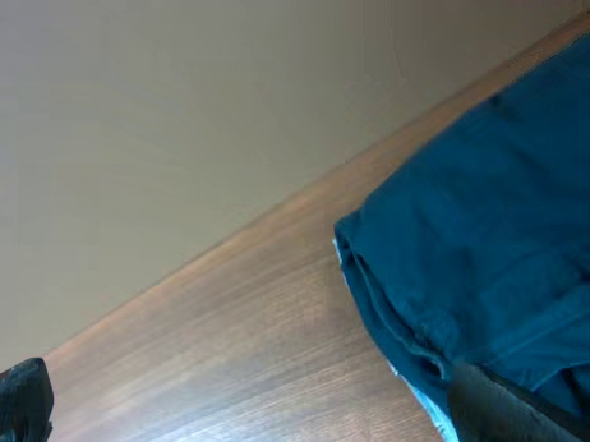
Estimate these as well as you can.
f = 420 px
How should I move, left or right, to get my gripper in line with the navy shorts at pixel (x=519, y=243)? Right
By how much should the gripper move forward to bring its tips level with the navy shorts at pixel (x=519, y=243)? About 0.17 m
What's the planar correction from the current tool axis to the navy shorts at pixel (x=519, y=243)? 0.17 m right, 0.05 m down
